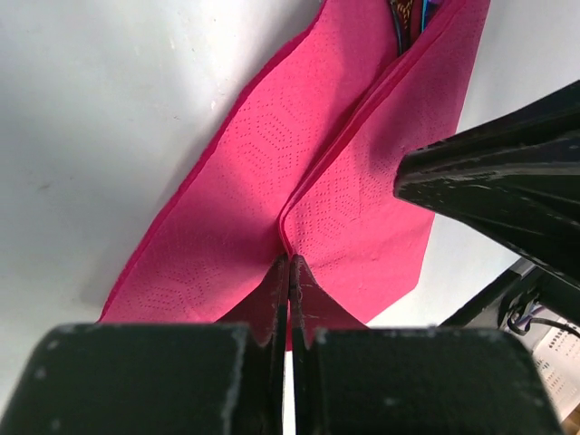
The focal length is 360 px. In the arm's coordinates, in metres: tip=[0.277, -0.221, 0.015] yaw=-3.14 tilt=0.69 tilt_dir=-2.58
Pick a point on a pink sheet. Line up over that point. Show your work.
Pink sheet: pixel (294, 174)
Going straight down, the gripper lands at: (277, 252)
Gap right in the image ≈ 0.008 m
Gap up in the image ≈ 0.036 m
Image right, in the arm's axes = (cos(yaw), sin(yaw)) = (cos(-3.14), sin(-3.14)) = (-1.000, -0.002)
Image up, in the arm's axes = (-sin(yaw), cos(yaw)) = (0.002, -1.000)
Move = gap right × image right + gap up × image up = 0.008 × (-1.000, -0.002) + 0.036 × (0.002, -1.000) = (-0.008, -0.036) m
Target = tip + move = (0.277, -0.221) + (-0.008, -0.036) = (0.269, -0.257) m
Length of the move = √((-0.008)² + (-0.036)²) = 0.037 m
Lined up to begin with (within 0.02 m)? 0.037 ≥ 0.02, so no
